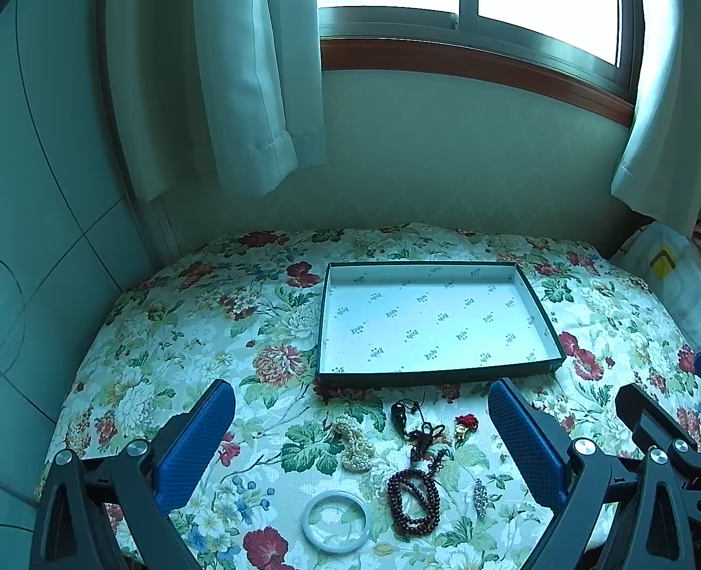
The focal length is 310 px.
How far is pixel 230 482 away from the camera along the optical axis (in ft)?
0.88

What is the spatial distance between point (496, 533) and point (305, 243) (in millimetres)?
602

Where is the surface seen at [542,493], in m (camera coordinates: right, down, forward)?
(0.055, 0.060, 0.060)

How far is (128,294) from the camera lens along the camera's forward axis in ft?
1.69

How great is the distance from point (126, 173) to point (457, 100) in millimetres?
782

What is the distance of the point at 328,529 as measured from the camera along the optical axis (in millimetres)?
231

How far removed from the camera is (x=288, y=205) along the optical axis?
699 mm

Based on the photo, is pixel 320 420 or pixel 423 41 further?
pixel 423 41

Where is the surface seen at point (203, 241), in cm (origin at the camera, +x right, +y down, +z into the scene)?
(-39.5, -11.8, 75.6)

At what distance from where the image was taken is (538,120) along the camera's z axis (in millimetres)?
537

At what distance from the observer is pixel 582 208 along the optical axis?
660mm

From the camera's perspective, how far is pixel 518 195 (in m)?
0.66

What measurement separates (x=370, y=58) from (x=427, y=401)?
0.61 m

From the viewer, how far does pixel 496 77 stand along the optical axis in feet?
1.60

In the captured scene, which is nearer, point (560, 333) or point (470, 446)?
point (470, 446)

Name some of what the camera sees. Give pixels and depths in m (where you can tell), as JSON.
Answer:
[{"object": "black corded pendant", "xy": [403, 416], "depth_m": 0.318}, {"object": "pearl strand", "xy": [355, 441]}, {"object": "white bangle", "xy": [336, 521]}, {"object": "empty dark-rimmed tray", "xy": [437, 376], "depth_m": 0.341}, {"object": "floral tablecloth", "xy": [203, 334], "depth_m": 0.434}, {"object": "cabinet", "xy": [24, 234]}]

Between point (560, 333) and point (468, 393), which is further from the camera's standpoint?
point (560, 333)

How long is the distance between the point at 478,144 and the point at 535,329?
427 mm
